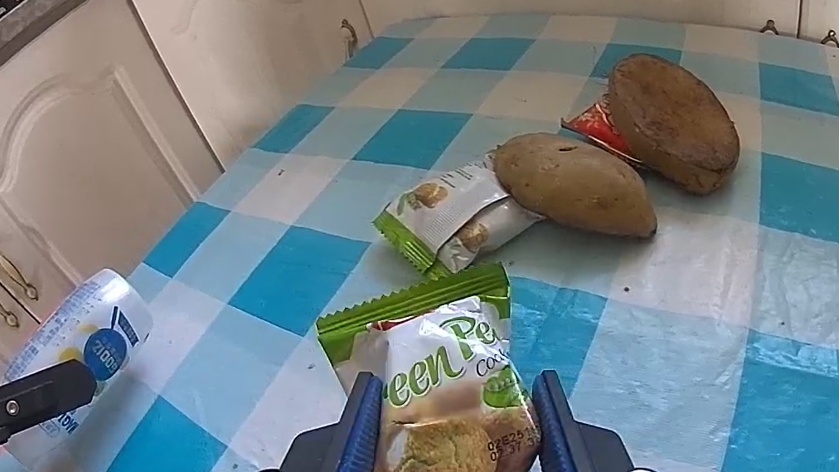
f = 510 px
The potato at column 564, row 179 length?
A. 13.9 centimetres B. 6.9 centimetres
B. 6.9 centimetres
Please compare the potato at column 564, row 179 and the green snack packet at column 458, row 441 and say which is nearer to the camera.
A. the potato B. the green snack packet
B. the green snack packet
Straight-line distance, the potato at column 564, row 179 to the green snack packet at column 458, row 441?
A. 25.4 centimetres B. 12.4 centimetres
B. 12.4 centimetres
